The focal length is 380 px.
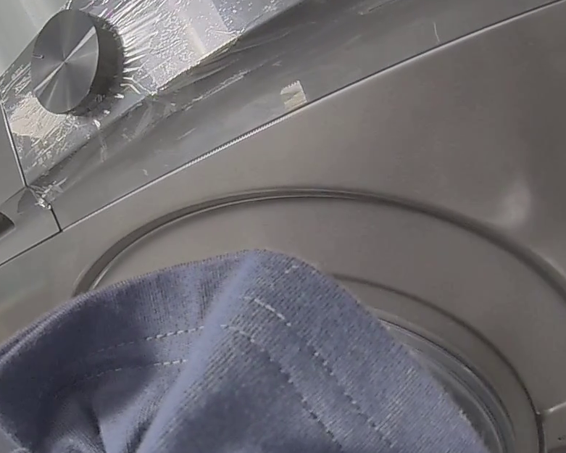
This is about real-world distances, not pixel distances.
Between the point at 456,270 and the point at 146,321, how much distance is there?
16.1 cm

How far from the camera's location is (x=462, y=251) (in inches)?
7.33

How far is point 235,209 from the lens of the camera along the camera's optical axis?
204mm

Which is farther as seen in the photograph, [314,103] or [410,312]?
[410,312]

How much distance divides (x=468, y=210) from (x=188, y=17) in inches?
6.06

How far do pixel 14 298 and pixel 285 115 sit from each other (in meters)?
0.284

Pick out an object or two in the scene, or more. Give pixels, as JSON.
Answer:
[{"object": "garment", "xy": [267, 422]}]

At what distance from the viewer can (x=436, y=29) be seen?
15.1cm

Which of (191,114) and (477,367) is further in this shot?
(477,367)

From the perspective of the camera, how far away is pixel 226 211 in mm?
206

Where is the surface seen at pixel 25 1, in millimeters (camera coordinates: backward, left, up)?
(-675, 550, 561)

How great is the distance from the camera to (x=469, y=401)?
8.20 inches

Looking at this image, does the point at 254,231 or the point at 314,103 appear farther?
the point at 254,231

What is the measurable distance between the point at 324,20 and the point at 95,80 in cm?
11.2

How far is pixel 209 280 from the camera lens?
80mm

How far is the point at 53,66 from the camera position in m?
0.175

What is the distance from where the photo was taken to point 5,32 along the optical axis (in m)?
0.703

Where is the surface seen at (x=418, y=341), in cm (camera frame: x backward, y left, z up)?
(-20.9, -7.7, -6.0)
